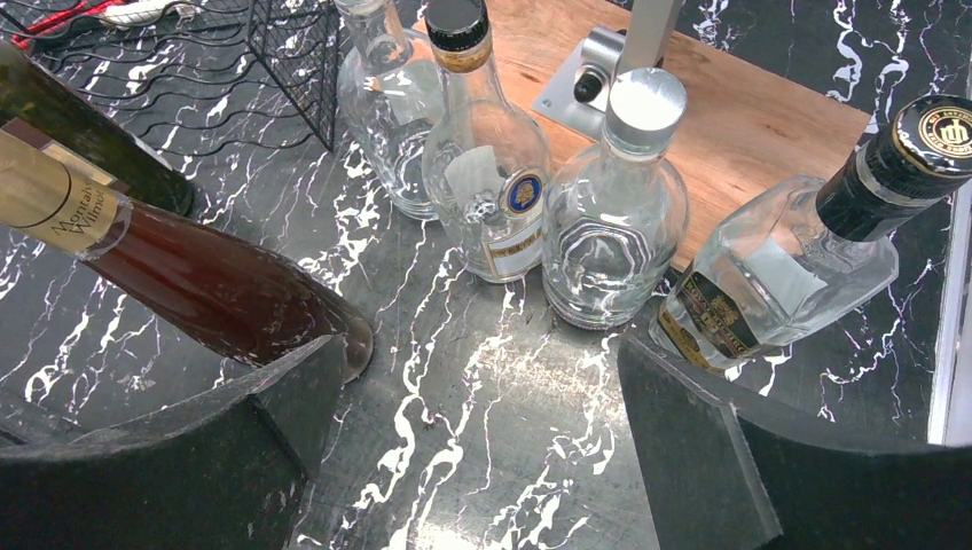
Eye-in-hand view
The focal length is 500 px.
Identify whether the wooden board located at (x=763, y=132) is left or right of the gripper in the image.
I'd say right.

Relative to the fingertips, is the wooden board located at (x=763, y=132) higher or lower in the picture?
The wooden board located at (x=763, y=132) is higher in the picture.

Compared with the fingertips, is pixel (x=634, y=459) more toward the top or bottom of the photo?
Pixel (x=634, y=459) is nearer the bottom of the photo than the fingertips.

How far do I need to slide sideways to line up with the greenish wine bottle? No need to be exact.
It comes to 32 cm to the left.

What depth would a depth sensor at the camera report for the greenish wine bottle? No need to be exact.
I'd say 36 cm.

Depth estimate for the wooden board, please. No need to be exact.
Depth: 45 cm.

